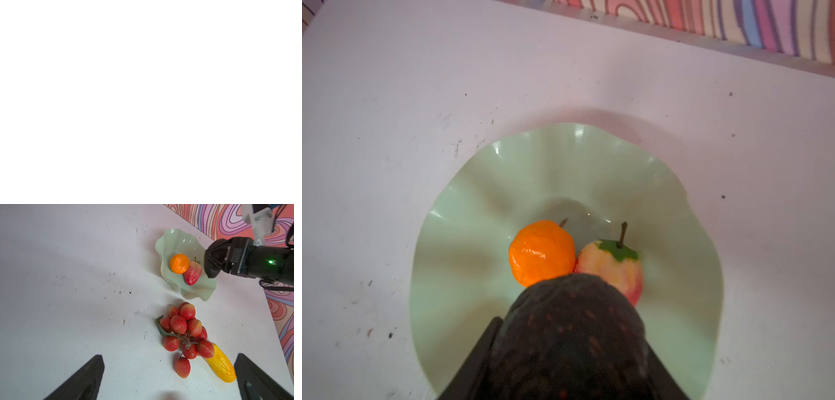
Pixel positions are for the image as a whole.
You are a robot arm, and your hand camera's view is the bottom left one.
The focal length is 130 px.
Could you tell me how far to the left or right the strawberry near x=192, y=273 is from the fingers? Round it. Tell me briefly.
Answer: Estimate: 8 centimeters right.
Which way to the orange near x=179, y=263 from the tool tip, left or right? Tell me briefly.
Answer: That's right.
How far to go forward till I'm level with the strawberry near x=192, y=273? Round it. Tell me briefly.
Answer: About 33 centimeters along the axis.
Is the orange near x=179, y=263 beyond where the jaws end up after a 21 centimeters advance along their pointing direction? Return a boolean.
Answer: True
